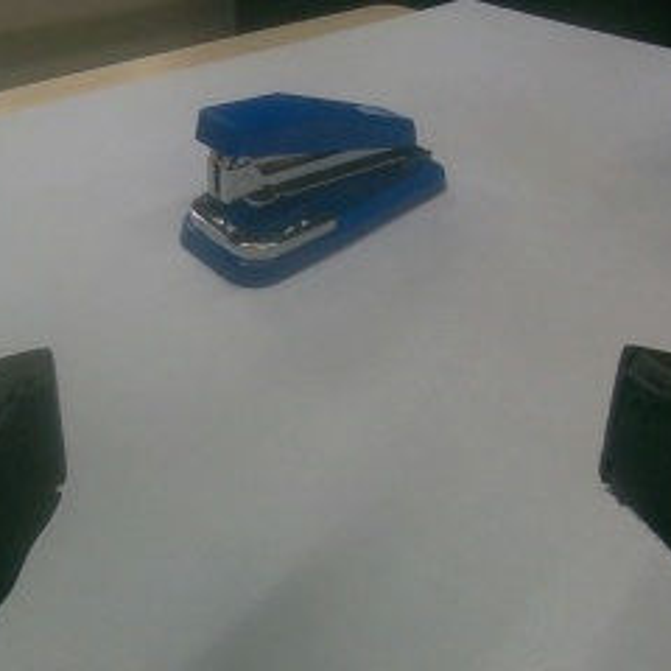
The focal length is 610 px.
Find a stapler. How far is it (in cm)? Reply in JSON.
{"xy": [320, 169], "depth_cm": 26.4}
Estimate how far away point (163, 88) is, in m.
0.41
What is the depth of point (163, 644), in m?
0.14
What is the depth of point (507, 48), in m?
0.47
